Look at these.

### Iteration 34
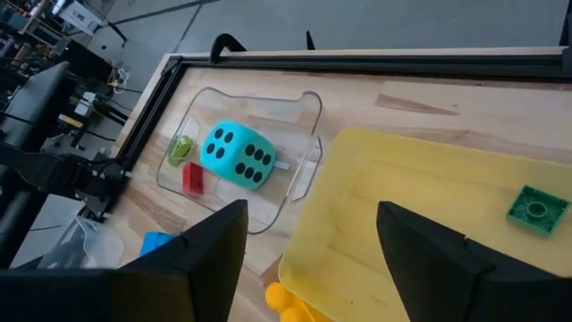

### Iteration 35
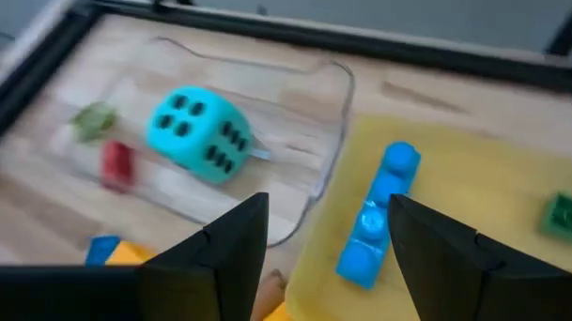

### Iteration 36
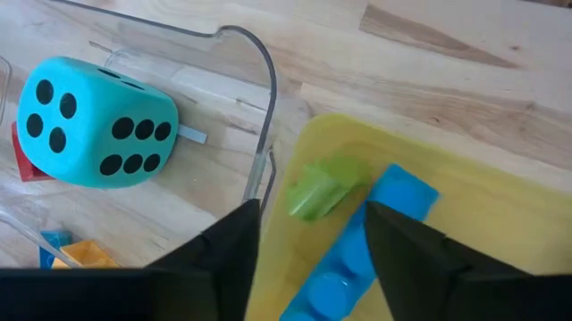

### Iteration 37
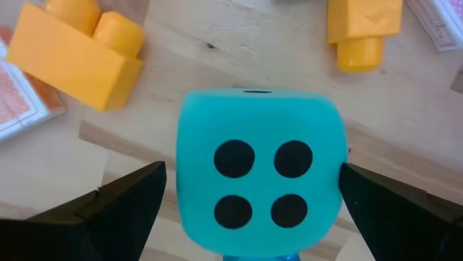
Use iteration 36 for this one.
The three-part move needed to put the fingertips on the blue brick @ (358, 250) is 0.027 meters right, 0.042 meters down and 0.032 meters forward.
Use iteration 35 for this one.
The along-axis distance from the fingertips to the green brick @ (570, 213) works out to 0.120 meters.
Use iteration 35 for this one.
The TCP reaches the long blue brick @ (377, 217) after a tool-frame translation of 0.050 meters right, 0.079 meters down and 0.117 meters forward.
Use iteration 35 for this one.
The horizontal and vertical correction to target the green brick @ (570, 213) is 0.209 meters right and 0.077 meters down.
